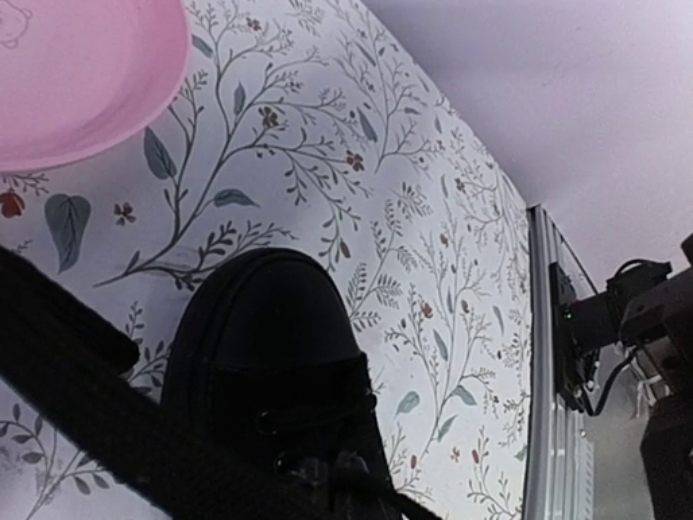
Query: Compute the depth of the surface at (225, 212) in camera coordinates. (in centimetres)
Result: About 21.8 cm.
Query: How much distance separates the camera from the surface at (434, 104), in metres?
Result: Depth: 0.491 m.
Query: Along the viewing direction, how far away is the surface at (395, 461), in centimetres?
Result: Maybe 23.5 cm.
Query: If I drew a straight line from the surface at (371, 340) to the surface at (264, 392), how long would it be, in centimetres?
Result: Just about 11.6 cm.
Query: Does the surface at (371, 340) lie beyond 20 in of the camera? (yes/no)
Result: no
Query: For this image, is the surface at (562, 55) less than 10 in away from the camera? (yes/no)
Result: no
